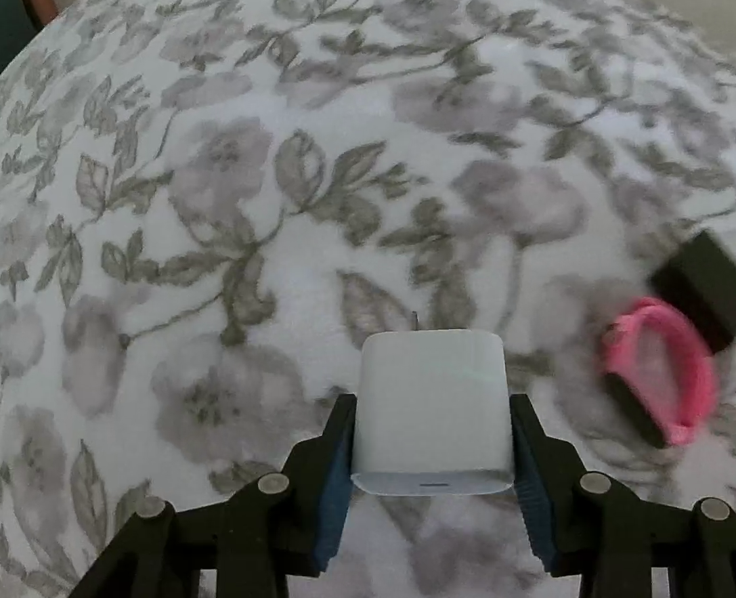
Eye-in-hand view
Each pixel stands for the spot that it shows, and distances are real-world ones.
Q: How much distance lies between pixel (284, 433) and pixel (325, 80), point to point?
A: Estimated: 7.8 in.
Q: Pixel (336, 99): how much farther than pixel (439, 517)?
A: Looks like 2.8 in.
Q: I want to know how far pixel (336, 99) is from pixel (181, 181).
A: About 3.8 in apart.
Q: How far does the camera sit from pixel (284, 433)?
A: It's about 6.3 in away.
Q: What is the depth value of pixel (708, 486)?
A: Around 5.2 in.
Q: Is pixel (644, 217) located more distant from the camera compared to pixel (325, 80)?
A: no
